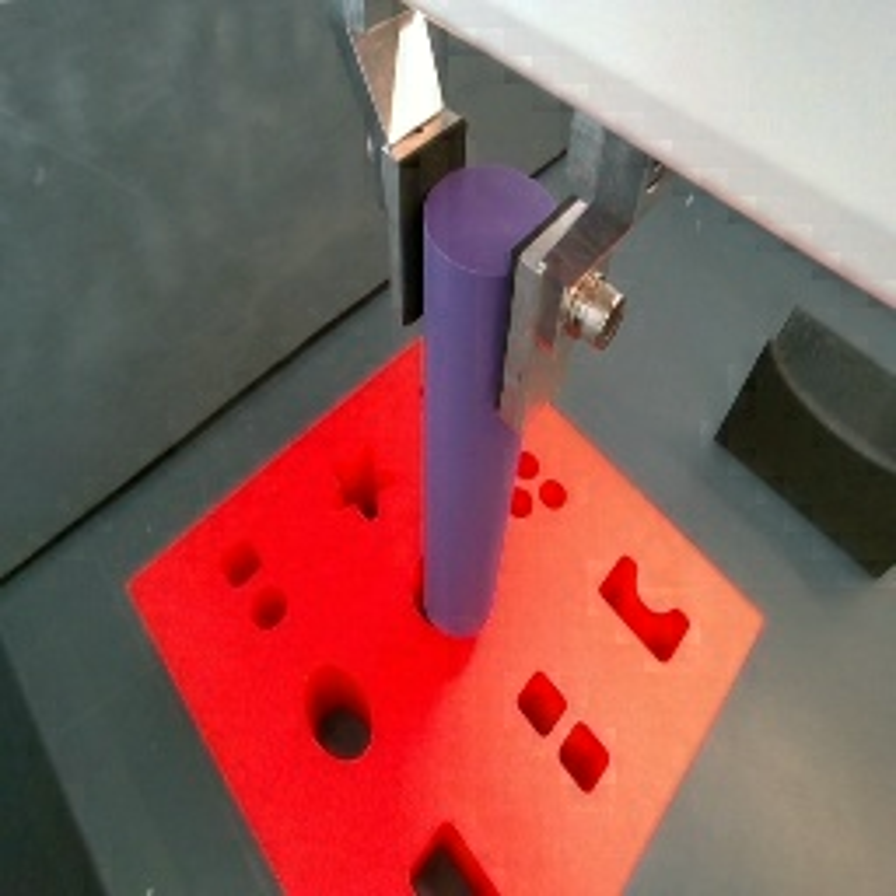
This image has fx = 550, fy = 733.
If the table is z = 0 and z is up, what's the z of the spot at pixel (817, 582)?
About 0.000 m.
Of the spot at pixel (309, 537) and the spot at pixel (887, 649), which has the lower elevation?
The spot at pixel (887, 649).
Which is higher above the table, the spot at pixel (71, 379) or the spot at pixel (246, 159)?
The spot at pixel (246, 159).
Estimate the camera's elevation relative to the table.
About 0.302 m.
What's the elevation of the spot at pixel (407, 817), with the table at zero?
About 0.051 m.
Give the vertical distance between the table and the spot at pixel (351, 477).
About 0.037 m.
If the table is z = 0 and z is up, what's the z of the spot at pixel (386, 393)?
About 0.047 m.
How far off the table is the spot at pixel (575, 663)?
About 0.051 m.
